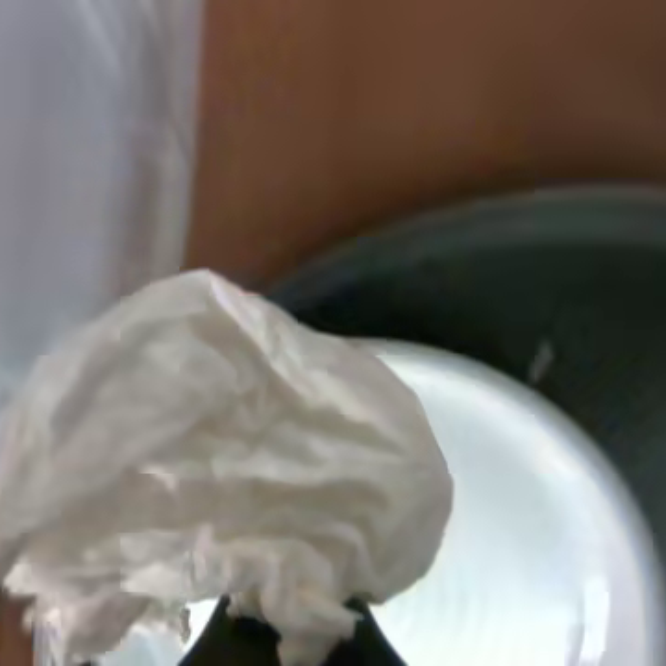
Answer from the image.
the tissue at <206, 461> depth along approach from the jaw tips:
0.01 m
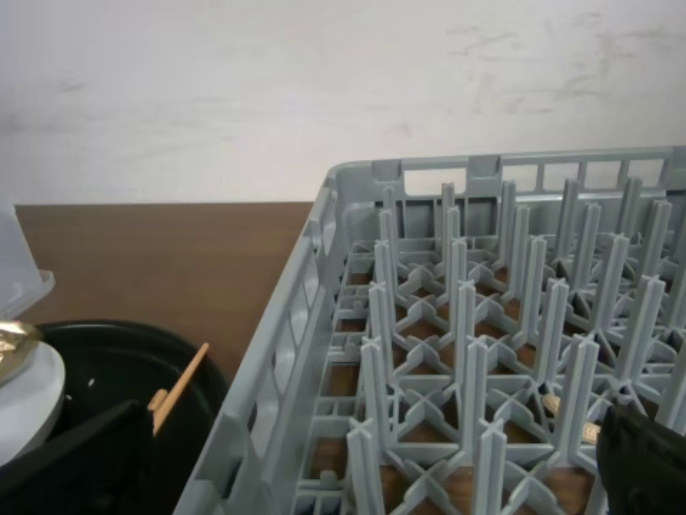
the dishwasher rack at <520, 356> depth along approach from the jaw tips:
0.21 m
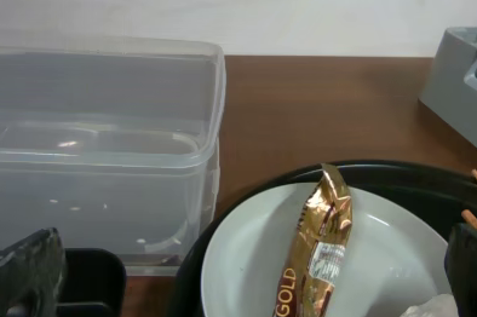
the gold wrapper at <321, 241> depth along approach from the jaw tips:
0.14 m
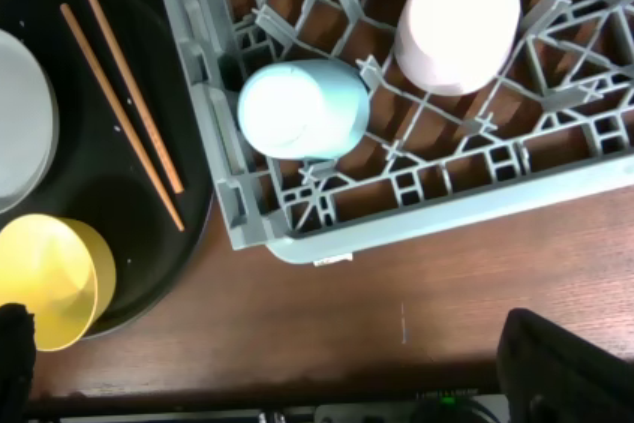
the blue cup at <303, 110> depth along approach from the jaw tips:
0.20 m
